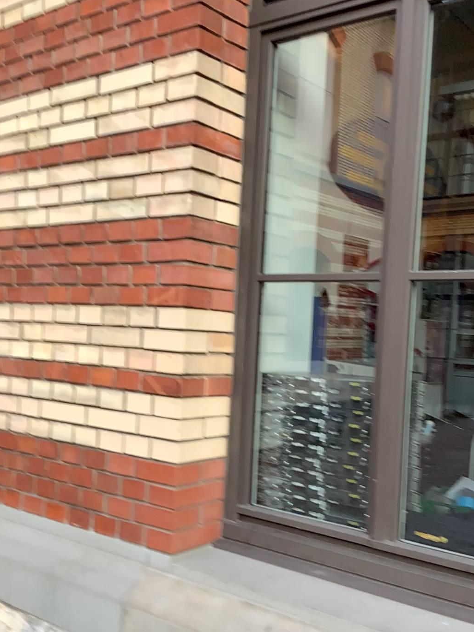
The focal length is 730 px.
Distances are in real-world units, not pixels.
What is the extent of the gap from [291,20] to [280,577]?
1.71 m

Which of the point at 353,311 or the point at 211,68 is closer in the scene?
the point at 211,68

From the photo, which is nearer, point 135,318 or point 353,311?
point 135,318

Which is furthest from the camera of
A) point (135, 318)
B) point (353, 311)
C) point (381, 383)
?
point (353, 311)

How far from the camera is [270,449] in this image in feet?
8.02

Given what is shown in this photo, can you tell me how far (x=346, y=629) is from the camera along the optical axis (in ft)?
5.99

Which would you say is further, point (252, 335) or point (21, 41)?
point (21, 41)

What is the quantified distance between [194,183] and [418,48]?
0.77 metres

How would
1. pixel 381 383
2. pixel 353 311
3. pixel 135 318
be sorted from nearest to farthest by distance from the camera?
pixel 381 383, pixel 135 318, pixel 353 311

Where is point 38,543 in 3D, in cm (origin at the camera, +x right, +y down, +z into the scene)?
(-70, 79, 254)

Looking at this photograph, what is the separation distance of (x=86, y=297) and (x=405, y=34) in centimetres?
131

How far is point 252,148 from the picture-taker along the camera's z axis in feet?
7.88

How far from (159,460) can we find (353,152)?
2297mm

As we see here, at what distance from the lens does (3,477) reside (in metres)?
2.84

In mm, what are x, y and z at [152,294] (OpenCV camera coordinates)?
(-275, -72, 2403)

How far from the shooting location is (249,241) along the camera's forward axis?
7.82 feet

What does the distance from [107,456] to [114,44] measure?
139 cm

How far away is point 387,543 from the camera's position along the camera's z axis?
81.0 inches

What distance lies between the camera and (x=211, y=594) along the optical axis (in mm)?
2075

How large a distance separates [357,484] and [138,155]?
1280 millimetres

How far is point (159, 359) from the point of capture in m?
2.38

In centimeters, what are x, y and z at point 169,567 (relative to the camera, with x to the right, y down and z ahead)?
(-21, 77, 222)

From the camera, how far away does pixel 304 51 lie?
9.21 feet
